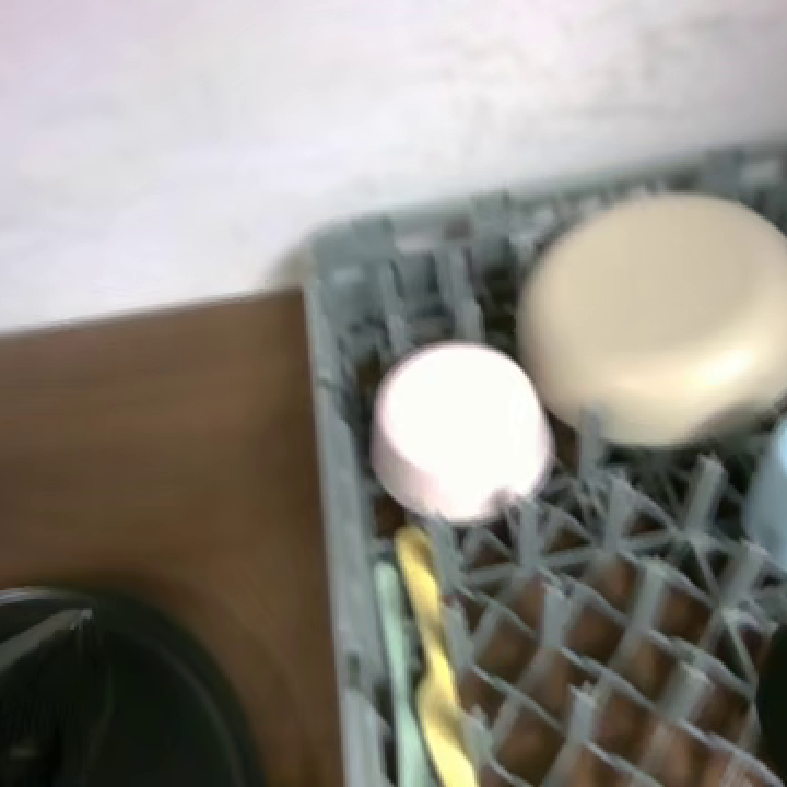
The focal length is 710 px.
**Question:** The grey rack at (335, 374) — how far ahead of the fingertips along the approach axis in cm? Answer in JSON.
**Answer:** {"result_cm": 37.4}

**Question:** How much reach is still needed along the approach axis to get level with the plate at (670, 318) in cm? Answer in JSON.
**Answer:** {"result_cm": 35.1}

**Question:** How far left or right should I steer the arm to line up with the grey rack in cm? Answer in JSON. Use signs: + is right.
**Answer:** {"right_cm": -6.9}

